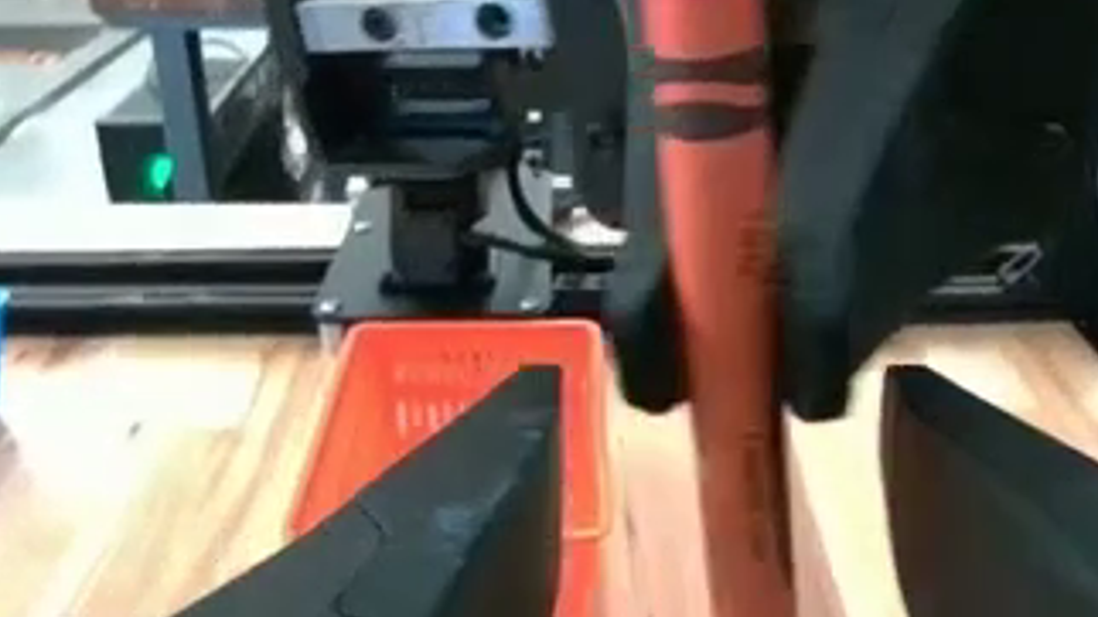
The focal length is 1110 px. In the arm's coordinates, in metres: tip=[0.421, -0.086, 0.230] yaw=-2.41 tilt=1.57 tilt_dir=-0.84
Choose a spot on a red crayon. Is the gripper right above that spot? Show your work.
Red crayon: pixel (704, 257)
Spot straight below the gripper: (736, 423)
Offset right in the picture ~ -0.005 m
Offset up in the picture ~ -0.012 m (measured in the arm's xy plane; from this camera angle, the point appears above the landing spot)
Picture right, in the arm's axes = (cos(yaw), sin(yaw)) = (cos(-2.41), sin(-2.41)) = (-0.744, -0.668)
Picture up, in the arm's axes = (-sin(yaw), cos(yaw)) = (0.668, -0.744)
Move = offset right * picture right + offset up * picture up = -0.005 * (-0.744, -0.668) + (-0.012) * (0.668, -0.744) = (-0.004, 0.012) m
Target = tip + move = (0.421, -0.086) + (-0.004, 0.012) = (0.417, -0.074) m
Length of the move = sqrt((-0.004)**2 + 0.012**2) = 0.013 m
Lined up (within 0.02 m)? 0.013 < 0.02, so yes
